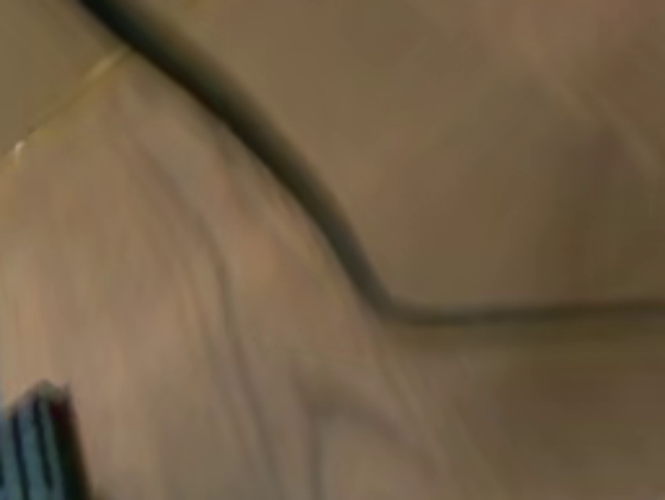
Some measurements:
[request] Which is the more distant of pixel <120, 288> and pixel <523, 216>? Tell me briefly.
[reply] My answer is pixel <120, 288>.
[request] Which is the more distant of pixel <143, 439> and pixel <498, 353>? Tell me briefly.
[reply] My answer is pixel <143, 439>.
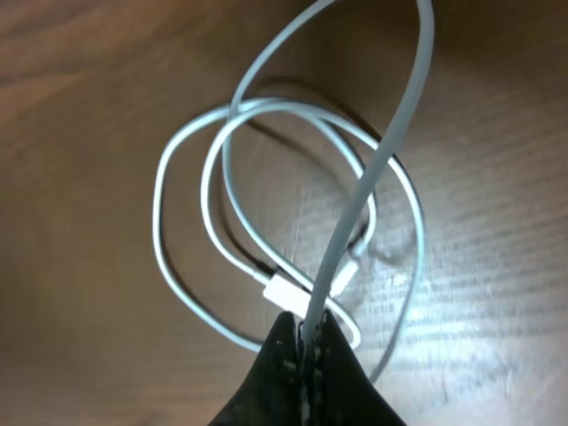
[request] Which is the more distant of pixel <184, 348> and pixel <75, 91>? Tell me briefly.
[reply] My answer is pixel <184, 348>.
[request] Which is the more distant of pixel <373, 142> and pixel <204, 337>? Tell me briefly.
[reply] My answer is pixel <204, 337>.
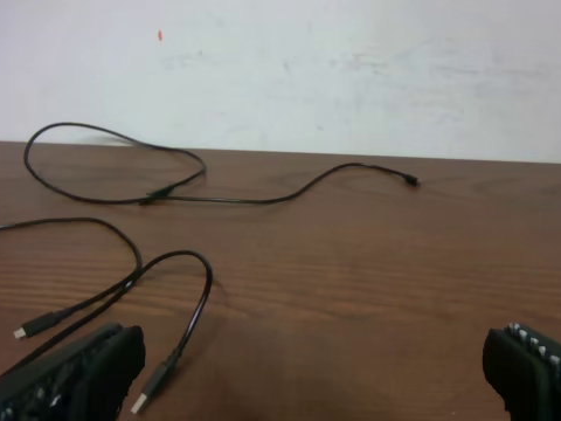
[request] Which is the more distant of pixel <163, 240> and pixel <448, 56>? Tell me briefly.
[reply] My answer is pixel <448, 56>.
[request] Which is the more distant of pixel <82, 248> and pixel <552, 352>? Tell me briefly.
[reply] My answer is pixel <82, 248>.
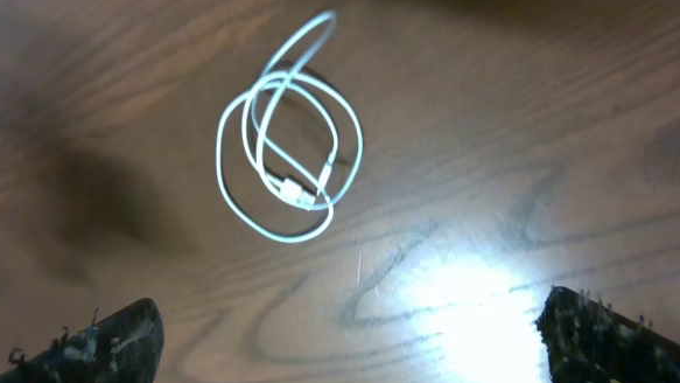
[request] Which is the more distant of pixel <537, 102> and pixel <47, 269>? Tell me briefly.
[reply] My answer is pixel <47, 269>.
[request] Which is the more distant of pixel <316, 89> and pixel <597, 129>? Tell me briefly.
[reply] My answer is pixel <316, 89>.
